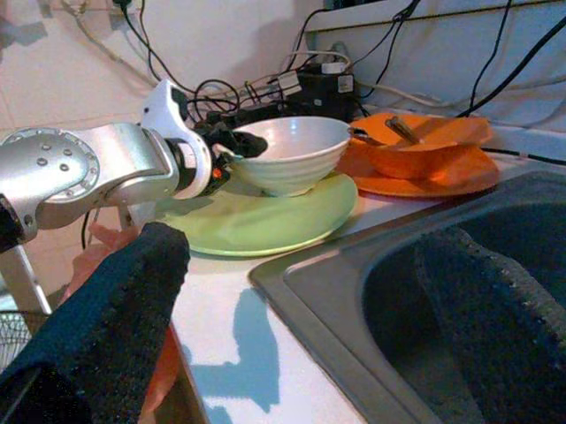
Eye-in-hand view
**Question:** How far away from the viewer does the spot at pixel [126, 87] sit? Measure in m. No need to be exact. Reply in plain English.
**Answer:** The spot at pixel [126, 87] lies at roughly 0.75 m from the camera.

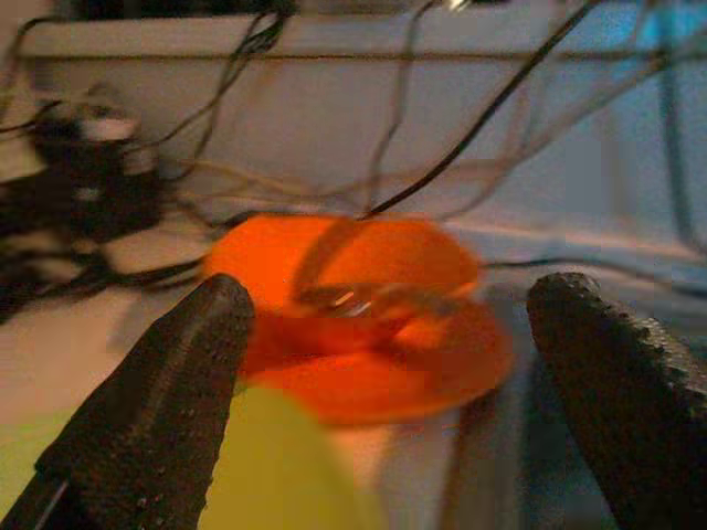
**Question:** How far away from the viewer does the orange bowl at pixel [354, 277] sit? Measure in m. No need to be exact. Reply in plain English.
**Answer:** The orange bowl at pixel [354, 277] lies at roughly 0.37 m from the camera.

